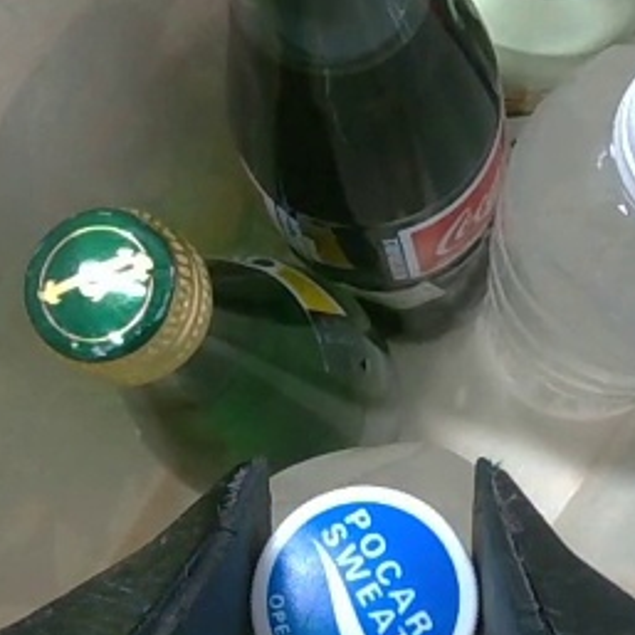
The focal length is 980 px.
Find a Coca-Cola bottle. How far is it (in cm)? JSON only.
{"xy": [361, 60], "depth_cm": 14.8}
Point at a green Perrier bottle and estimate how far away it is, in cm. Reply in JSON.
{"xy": [240, 361], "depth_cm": 19.3}
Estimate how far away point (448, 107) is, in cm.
17.0
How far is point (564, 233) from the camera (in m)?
0.173
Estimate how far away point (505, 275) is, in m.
0.203
